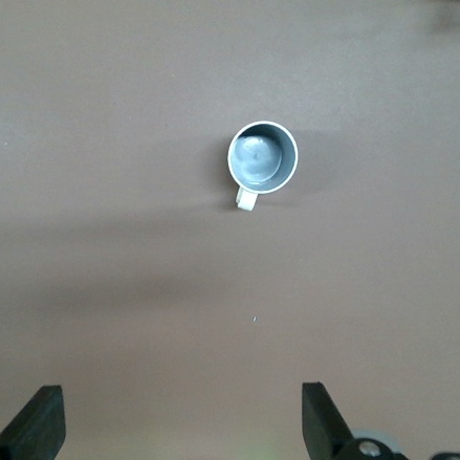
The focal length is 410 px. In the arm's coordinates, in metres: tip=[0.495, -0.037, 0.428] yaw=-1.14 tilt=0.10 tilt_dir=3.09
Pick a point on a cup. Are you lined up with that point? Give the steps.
Cup: pixel (263, 154)
Going straight down, the gripper lands at: (214, 222)
Gap right in the image: about 0.069 m
Gap up in the image: about 0.096 m
Image right, in the arm's axes = (cos(yaw), sin(yaw)) = (cos(-1.14), sin(-1.14)) = (0.418, -0.909)
Image up, in the arm's axes = (-sin(yaw), cos(yaw)) = (0.909, 0.418)
Move = gap right * image right + gap up * image up = 0.069 * (0.418, -0.909) + 0.096 * (0.909, 0.418) = (0.116, -0.023) m
New position = tip + move = (0.495, -0.037) + (0.116, -0.023) = (0.611, -0.060) m
Length of the move = sqrt(0.116^2 + (-0.023)^2) = 0.118 m
Lined up (within 0.02 m)? 0.118 >= 0.02, so no
